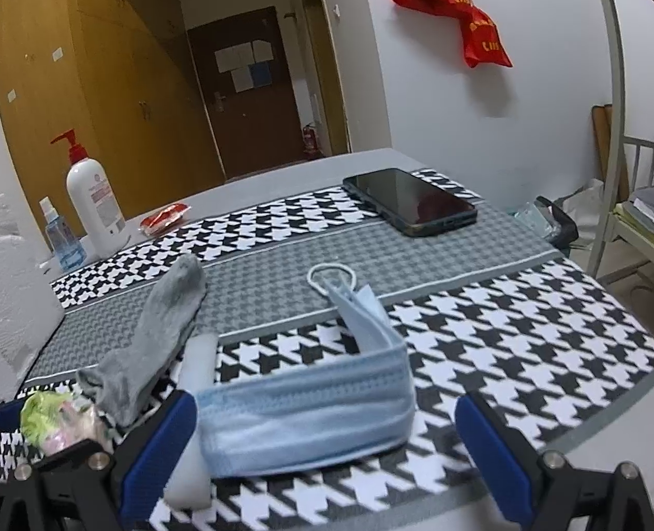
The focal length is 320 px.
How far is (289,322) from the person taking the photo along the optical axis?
0.20 m

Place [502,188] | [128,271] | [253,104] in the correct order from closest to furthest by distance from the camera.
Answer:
[128,271] → [502,188] → [253,104]

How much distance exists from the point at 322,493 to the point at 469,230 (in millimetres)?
232

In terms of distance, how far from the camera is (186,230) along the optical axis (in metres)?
0.38

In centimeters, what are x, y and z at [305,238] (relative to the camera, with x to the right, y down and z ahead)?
(-2.0, -2.5, 29.2)

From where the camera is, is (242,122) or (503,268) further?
(242,122)

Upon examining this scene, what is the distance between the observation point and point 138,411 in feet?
0.45

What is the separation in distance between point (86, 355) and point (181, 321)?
0.11 meters

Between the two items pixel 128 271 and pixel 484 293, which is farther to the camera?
pixel 128 271

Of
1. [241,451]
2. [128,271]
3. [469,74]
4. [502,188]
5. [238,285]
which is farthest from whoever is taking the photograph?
[502,188]

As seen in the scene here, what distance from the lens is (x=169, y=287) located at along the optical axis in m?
0.21

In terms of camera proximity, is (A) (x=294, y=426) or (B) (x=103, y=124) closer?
(A) (x=294, y=426)

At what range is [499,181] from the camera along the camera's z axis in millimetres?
1398

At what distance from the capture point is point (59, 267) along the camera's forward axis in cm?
42.4

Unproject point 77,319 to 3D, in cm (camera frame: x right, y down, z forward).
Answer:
(-26.5, 4.8, 25.6)

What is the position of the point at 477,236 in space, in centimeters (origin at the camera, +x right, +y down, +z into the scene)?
(12.7, -2.7, 24.6)

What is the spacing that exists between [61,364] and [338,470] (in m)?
0.26

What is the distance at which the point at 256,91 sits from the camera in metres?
3.29

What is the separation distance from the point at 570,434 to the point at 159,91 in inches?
106.09

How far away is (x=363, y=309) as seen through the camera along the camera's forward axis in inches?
5.34

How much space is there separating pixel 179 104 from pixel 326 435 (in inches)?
120.74

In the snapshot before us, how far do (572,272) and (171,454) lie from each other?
26.2 cm

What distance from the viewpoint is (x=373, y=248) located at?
25.4 centimetres
